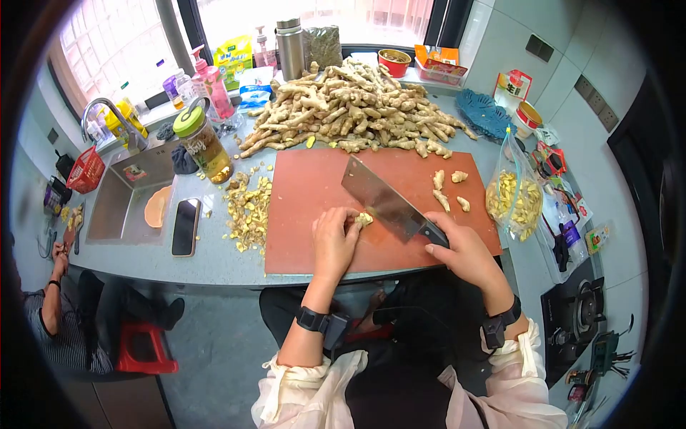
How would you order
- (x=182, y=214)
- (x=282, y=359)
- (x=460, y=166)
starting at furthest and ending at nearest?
(x=460, y=166) > (x=182, y=214) > (x=282, y=359)

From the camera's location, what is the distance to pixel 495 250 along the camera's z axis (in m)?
0.42

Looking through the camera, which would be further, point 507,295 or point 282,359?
point 282,359

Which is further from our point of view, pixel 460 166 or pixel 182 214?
pixel 460 166

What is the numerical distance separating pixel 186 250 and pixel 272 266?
225 millimetres

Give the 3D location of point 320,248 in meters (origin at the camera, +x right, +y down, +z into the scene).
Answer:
(-0.040, 0.067, 0.370)

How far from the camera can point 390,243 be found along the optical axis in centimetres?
42.9

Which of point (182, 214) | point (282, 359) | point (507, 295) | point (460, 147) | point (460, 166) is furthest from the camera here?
point (460, 147)

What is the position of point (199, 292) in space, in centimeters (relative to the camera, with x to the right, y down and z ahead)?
(-88.3, 50.7, 105.4)

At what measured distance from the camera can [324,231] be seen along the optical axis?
1.226 feet

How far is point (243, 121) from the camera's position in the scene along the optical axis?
0.58 metres

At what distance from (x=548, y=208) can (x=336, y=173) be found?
66.0cm

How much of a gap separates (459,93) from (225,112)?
0.83m

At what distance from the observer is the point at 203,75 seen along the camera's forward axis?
0.45 metres

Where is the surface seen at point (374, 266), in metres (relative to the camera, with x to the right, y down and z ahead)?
(0.058, 0.110, 0.412)

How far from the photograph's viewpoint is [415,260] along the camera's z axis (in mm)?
417

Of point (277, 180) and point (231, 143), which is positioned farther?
point (231, 143)

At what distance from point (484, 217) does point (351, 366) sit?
44.2cm

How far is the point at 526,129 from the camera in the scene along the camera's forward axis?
0.58m

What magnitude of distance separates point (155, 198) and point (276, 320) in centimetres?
67.6

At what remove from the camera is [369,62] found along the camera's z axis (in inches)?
24.49

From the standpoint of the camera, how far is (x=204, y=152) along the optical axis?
389 millimetres

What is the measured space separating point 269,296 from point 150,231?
59.7 centimetres
